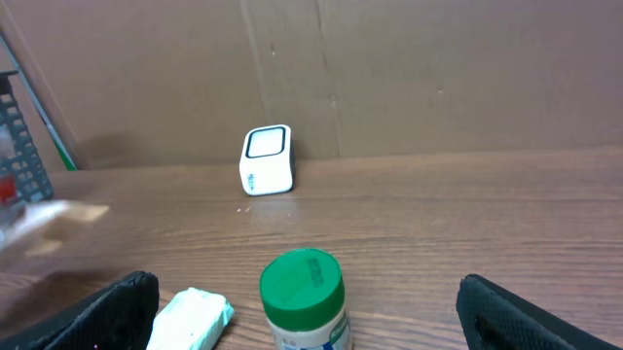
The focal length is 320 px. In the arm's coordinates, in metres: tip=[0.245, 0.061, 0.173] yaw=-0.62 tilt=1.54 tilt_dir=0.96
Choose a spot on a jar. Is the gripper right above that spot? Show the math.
Jar: pixel (302, 282)
Spot straight below the gripper: below the image
Gap right in the image ~ -0.024 m
Gap up in the image ~ 0.109 m
Image right, in the arm's axes = (cos(yaw), sin(yaw)) = (cos(-0.62), sin(-0.62)) = (0.814, -0.581)
Image up, in the arm's axes = (-sin(yaw), cos(yaw)) = (0.581, 0.814)
Move = gap right * image right + gap up * image up = -0.024 * (0.814, -0.581) + 0.109 * (0.581, 0.814) = (0.044, 0.103) m
New position = tip + move = (0.245, 0.061) + (0.044, 0.103) = (0.289, 0.164) m
Length of the move = sqrt(0.044**2 + 0.103**2) = 0.112 m
Lined up (within 0.02 m)? 0.112 >= 0.02, so no
